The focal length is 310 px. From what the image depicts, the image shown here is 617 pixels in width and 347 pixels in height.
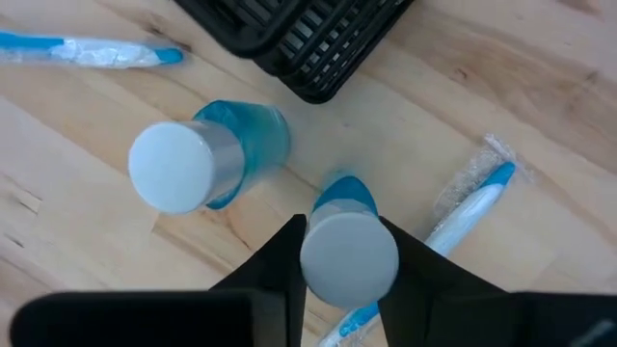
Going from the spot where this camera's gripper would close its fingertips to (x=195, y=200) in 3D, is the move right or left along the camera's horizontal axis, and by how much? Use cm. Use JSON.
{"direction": "left", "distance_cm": 3.7}

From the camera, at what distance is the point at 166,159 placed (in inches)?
2.81

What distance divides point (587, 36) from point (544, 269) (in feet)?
0.347

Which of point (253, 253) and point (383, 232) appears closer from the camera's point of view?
point (383, 232)

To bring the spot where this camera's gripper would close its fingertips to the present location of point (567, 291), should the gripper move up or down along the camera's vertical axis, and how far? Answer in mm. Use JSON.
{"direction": "down", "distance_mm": 39}

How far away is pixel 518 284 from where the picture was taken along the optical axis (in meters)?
0.153

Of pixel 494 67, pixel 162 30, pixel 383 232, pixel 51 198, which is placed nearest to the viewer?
pixel 383 232

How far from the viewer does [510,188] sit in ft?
0.478

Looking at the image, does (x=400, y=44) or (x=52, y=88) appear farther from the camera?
(x=52, y=88)

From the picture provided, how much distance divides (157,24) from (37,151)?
0.108m

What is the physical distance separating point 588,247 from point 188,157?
0.178 meters

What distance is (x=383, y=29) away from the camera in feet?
0.422

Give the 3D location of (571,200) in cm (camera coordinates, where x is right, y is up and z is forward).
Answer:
(12.1, -1.2, 14.2)

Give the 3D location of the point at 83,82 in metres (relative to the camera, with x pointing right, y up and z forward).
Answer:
(-0.125, 0.051, 0.171)

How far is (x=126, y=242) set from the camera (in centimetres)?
18.5

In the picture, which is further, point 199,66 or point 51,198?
point 51,198

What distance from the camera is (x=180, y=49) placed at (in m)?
0.159

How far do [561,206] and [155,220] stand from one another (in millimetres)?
208

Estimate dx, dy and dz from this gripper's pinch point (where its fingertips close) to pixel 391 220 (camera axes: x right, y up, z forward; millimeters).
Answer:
(31, -5, 49)

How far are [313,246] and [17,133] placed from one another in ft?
0.695

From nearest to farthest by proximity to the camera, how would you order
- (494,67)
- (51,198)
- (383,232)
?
1. (383,232)
2. (494,67)
3. (51,198)

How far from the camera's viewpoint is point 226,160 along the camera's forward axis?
0.258 ft

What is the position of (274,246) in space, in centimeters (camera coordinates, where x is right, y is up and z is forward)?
(-0.9, -1.8, 7.9)

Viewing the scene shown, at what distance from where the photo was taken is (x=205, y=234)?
176mm

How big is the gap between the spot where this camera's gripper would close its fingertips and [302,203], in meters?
0.056

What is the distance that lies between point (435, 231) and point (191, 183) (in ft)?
0.401

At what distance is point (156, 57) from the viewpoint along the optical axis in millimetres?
154
